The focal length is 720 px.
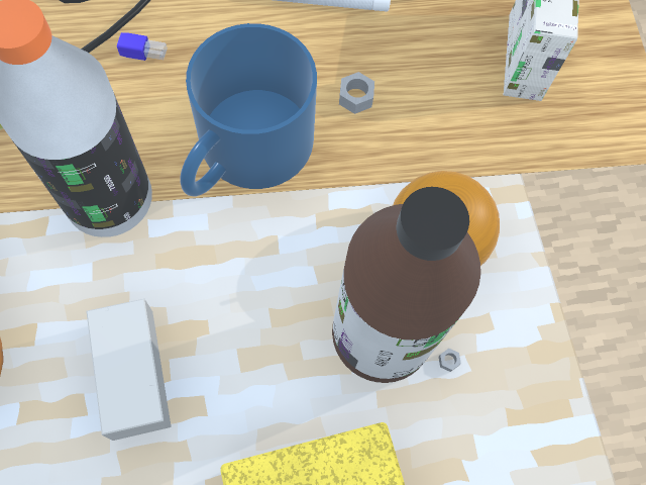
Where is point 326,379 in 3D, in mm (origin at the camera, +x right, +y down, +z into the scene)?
(2, 91, 482)

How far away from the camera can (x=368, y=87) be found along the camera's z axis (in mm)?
552

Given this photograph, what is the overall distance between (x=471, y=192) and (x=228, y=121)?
0.642 ft

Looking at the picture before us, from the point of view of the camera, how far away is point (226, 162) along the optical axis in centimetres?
50.1

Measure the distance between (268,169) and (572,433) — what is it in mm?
269

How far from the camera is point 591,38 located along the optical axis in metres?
0.593

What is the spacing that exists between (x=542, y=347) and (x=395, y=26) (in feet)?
0.917

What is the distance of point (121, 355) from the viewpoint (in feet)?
1.480

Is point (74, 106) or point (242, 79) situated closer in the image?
point (74, 106)

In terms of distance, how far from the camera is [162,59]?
0.565 metres

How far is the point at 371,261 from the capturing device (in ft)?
1.143

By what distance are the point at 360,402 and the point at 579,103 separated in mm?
292

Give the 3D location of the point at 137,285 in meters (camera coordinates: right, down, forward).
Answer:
(-0.130, 0.030, 0.501)

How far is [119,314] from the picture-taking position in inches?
18.13

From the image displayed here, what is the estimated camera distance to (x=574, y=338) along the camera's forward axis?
1255 millimetres
